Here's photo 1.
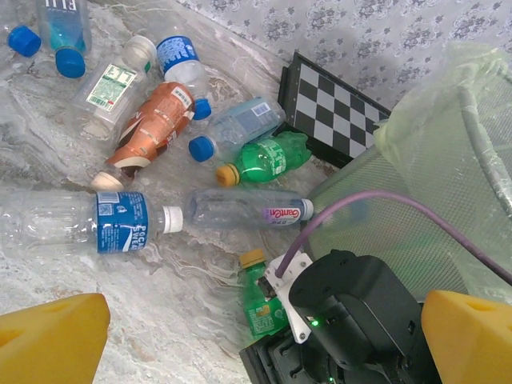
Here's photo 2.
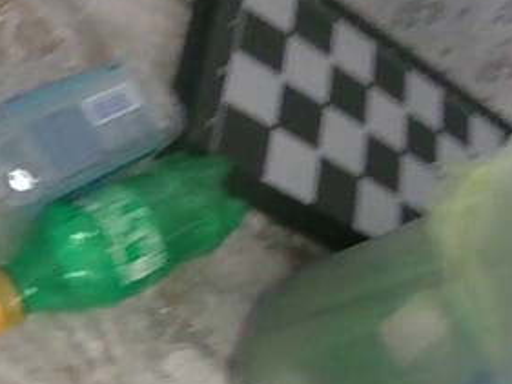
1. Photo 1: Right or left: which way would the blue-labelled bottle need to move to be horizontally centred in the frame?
right
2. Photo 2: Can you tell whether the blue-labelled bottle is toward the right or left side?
left
